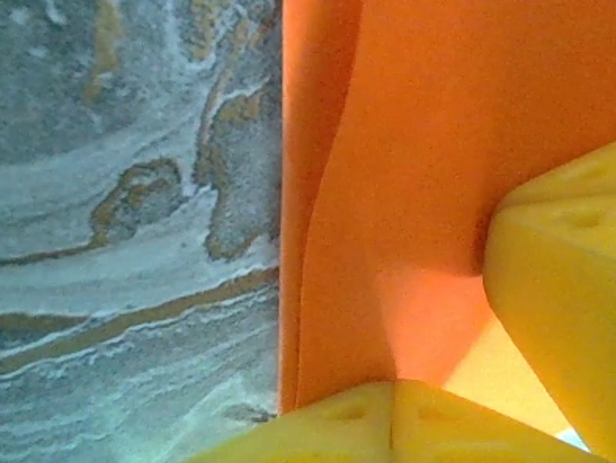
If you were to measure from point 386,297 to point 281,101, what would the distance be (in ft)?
0.101

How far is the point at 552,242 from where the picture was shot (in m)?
0.072

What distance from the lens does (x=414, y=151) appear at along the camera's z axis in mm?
74

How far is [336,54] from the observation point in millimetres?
64

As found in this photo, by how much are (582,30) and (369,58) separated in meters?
0.033

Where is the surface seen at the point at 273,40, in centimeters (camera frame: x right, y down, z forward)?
(-0.3, -1.9, 6.1)

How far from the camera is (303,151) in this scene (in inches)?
2.63

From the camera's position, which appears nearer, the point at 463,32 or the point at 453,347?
the point at 463,32

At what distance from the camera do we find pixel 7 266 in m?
0.059

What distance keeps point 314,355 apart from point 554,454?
0.031 metres

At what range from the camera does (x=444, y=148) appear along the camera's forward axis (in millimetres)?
76

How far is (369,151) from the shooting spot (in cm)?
7.1

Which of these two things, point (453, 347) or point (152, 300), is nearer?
point (152, 300)

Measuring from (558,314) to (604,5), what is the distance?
4.2 cm

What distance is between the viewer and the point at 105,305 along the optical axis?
6.6 centimetres

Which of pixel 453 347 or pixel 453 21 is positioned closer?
pixel 453 21

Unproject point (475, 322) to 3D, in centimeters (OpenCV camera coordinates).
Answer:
(2.6, 1.4, 9.5)

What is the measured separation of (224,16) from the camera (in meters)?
0.058

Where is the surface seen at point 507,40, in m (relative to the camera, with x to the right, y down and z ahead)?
(0.025, -0.024, 0.072)

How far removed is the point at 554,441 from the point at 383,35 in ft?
0.163
